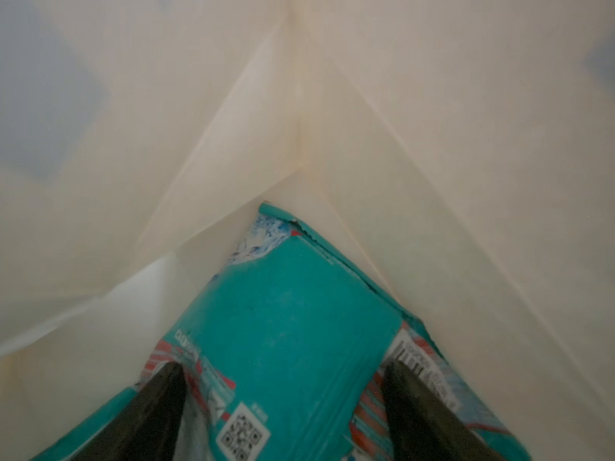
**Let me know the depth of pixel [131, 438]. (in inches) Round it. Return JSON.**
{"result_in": 2}

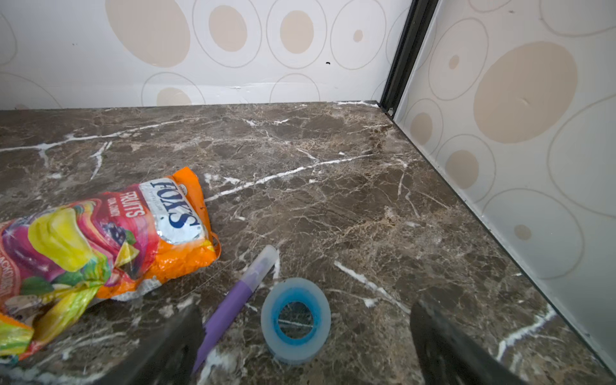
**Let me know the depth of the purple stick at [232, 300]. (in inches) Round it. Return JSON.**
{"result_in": 6}

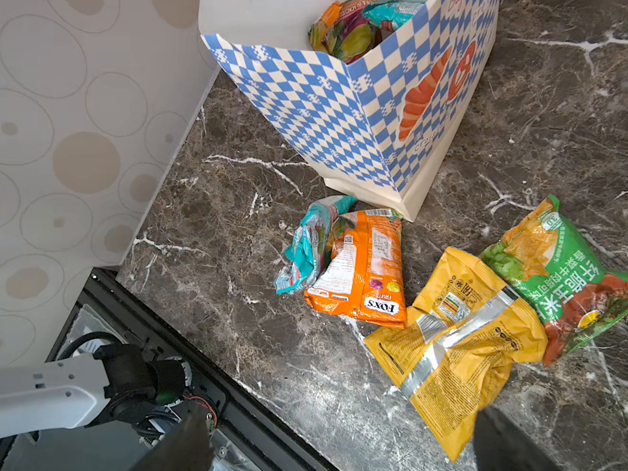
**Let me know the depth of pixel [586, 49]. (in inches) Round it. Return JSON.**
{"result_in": 16}

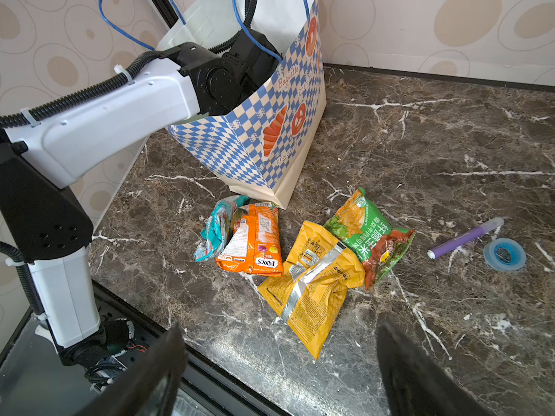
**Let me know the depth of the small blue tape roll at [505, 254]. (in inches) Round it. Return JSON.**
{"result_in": 15}

